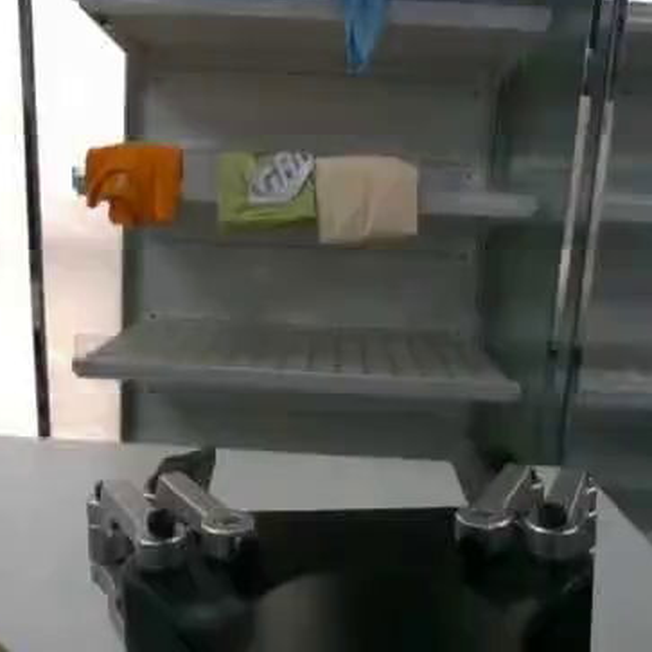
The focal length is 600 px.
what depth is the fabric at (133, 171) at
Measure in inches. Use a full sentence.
In camera coordinates, the fabric at (133, 171) has a depth of 44 inches.
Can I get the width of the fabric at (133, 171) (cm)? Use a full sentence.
In reality, the fabric at (133, 171) is 18 centimeters wide.
